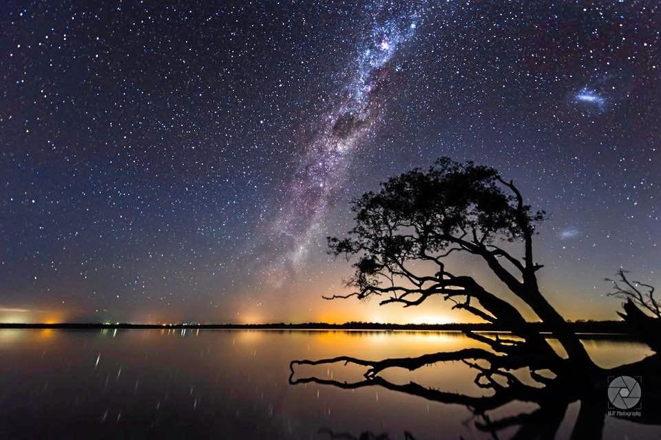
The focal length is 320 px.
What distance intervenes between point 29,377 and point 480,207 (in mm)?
25138

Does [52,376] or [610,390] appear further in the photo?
[52,376]

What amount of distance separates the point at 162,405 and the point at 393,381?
1070cm

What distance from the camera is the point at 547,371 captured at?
24.2m

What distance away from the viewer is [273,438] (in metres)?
8.17

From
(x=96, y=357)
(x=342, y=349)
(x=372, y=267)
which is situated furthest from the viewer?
(x=342, y=349)

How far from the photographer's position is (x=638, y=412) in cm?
1022

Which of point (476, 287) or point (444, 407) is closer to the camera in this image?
point (444, 407)

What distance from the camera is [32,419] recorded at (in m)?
9.77

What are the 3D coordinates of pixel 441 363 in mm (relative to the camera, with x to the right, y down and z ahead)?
(9111, 11836, 26703)

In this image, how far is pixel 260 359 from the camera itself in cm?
2758

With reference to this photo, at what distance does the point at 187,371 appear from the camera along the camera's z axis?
20.7 m

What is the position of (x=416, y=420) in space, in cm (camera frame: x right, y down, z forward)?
(257, 601, 970)

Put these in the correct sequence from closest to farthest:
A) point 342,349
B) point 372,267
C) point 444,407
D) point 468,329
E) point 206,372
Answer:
point 444,407 → point 468,329 → point 372,267 → point 206,372 → point 342,349

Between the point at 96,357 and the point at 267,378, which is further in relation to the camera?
the point at 96,357

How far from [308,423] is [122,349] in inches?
1512

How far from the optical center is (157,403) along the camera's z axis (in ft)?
39.8

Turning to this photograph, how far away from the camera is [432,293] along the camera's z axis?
14883 millimetres

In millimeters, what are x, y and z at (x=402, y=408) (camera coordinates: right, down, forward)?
(2484, 6500, 11180)

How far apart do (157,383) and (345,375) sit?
10172mm

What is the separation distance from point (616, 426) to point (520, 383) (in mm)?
3815

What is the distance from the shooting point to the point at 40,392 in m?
13.7

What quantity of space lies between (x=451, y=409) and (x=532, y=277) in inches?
269
